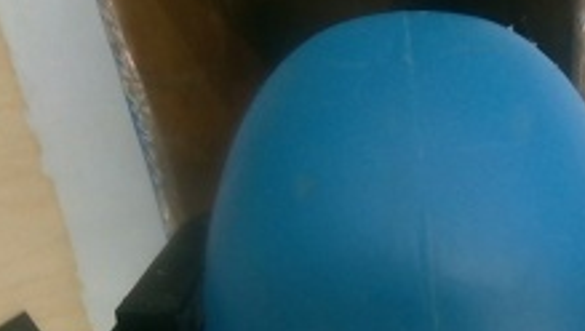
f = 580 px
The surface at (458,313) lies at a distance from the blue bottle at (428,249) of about 0.8 centimetres.
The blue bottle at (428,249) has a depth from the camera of 6.6 centimetres.
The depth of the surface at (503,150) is 7.3 centimetres.
